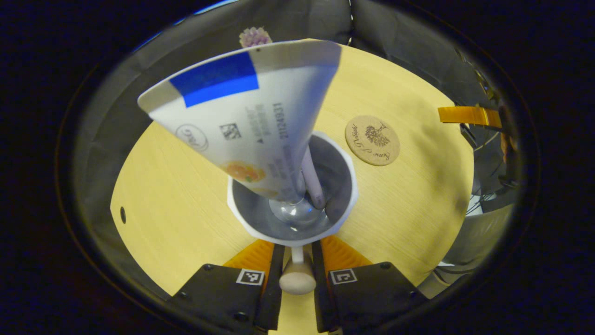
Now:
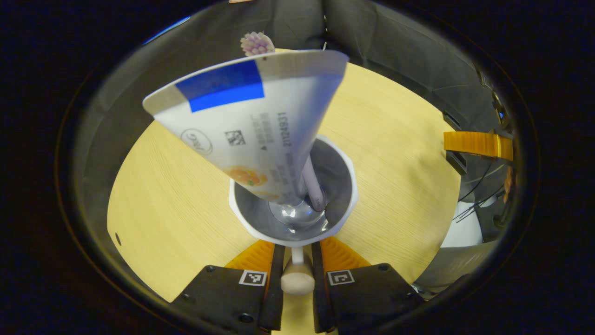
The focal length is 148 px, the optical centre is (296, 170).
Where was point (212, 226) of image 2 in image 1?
hidden
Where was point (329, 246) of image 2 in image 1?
on the gripper
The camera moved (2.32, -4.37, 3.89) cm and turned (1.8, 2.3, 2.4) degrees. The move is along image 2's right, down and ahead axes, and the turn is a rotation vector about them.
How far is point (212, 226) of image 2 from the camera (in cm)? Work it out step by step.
In image 1: hidden, so can't triangulate
Depth ~ 16.6 cm
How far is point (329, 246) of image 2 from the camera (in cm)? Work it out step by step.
In image 1: it moves with the camera, so can't triangulate
Depth ~ 10.6 cm
